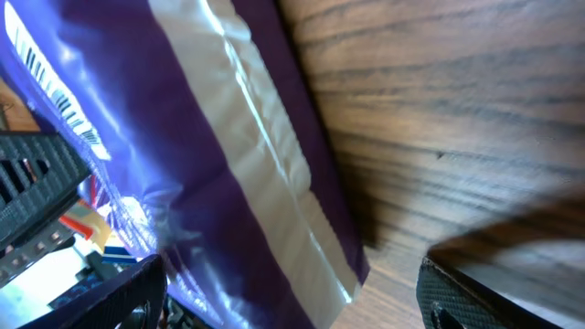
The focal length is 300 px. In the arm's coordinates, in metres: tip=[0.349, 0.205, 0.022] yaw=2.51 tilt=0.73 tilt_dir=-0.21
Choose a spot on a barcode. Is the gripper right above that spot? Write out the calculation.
Barcode: pixel (35, 62)
Going straight down, the gripper lands at: (289, 271)
Error right in the picture ≈ -0.052 m
Error up in the picture ≈ 0.062 m
Picture right, in the arm's axes = (cos(yaw), sin(yaw)) = (cos(2.51), sin(2.51)) = (-0.807, 0.590)
Picture up, in the arm's axes = (-sin(yaw), cos(yaw)) = (-0.590, -0.807)
Move = error right × picture right + error up × picture up = -0.052 × (-0.807, 0.590) + 0.062 × (-0.590, -0.807) = (0.005, -0.081) m
New position = tip + move = (0.349, 0.205) + (0.005, -0.081) = (0.354, 0.124) m
Length of the move = √(0.005² + (-0.081)²) = 0.081 m
Lined up (within 0.02 m)? 0.081 ≥ 0.02, so no
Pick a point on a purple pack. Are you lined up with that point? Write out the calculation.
Purple pack: pixel (161, 80)
Going straight down, the gripper lands at: (289, 271)
Error right in the picture ≈ -0.028 m
Error up in the picture ≈ 0.060 m
Picture right, in the arm's axes = (cos(yaw), sin(yaw)) = (cos(2.51), sin(2.51)) = (-0.807, 0.590)
Picture up, in the arm's axes = (-sin(yaw), cos(yaw)) = (-0.590, -0.807)
Move = error right × picture right + error up × picture up = -0.028 × (-0.807, 0.590) + 0.060 × (-0.590, -0.807) = (-0.013, -0.065) m
New position = tip + move = (0.349, 0.205) + (-0.013, -0.065) = (0.336, 0.140) m
Length of the move = √((-0.013)² + (-0.065)²) = 0.066 m
Lined up (within 0.02 m)? 0.066 ≥ 0.02, so no
